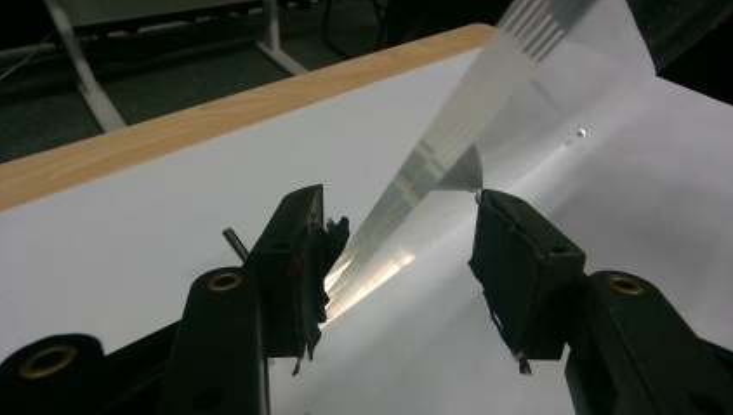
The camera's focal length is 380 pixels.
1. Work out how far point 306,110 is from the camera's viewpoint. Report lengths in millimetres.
About 343 millimetres.
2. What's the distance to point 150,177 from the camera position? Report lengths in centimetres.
The camera is 26.3 centimetres from point 150,177.
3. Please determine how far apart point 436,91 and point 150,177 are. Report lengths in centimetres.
approx 27.8 centimetres
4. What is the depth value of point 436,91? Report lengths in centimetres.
Point 436,91 sits about 39.2 centimetres away.
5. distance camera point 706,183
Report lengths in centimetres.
That's 32.6 centimetres.
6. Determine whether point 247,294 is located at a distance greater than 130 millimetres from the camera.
nope
